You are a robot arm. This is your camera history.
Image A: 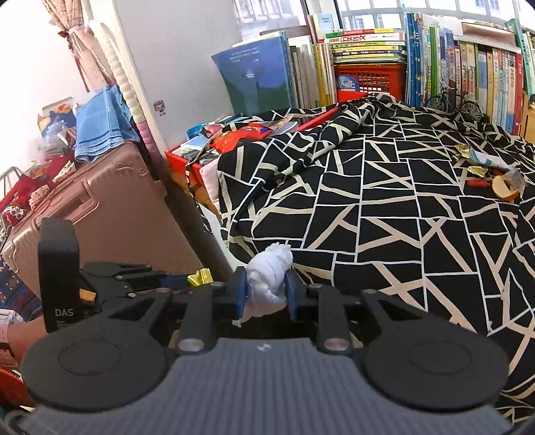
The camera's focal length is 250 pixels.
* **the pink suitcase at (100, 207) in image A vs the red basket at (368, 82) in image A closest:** the pink suitcase
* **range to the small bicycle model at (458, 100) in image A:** 18.4 in
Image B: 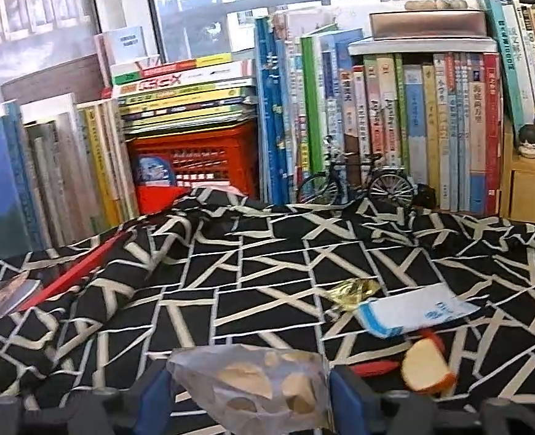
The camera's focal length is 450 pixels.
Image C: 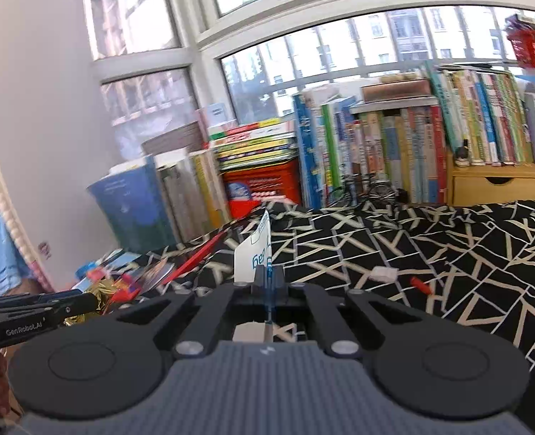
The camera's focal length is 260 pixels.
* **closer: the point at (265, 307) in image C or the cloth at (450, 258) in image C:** the point at (265, 307) in image C
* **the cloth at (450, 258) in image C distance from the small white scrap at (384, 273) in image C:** 5.1 in
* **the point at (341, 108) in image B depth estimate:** 25.4 in
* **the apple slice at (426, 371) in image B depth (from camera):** 13.6 in
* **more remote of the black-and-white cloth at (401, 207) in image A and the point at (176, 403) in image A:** the black-and-white cloth at (401, 207) in image A
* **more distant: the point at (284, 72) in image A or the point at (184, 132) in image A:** the point at (184, 132) in image A
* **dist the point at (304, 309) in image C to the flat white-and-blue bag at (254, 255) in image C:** 3.0 in
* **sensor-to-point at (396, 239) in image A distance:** 10.7 in
